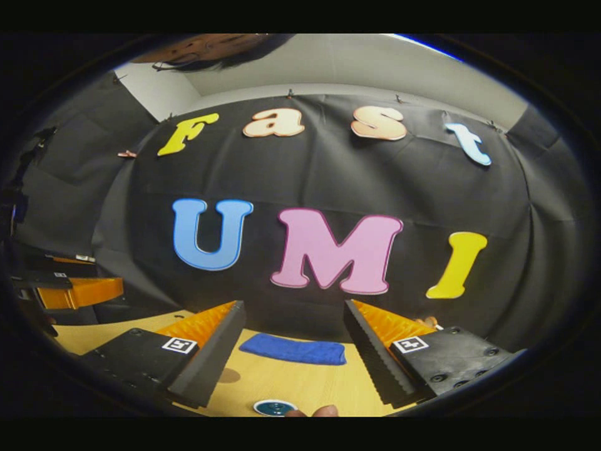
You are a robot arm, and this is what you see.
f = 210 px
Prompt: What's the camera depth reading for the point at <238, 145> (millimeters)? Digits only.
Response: 802

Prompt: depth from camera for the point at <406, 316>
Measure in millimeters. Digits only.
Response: 522

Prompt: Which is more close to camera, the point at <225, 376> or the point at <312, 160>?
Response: point at <225, 376>

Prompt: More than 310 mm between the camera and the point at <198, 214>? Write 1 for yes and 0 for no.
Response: 1

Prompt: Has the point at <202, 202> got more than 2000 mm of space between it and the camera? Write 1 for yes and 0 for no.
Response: 0

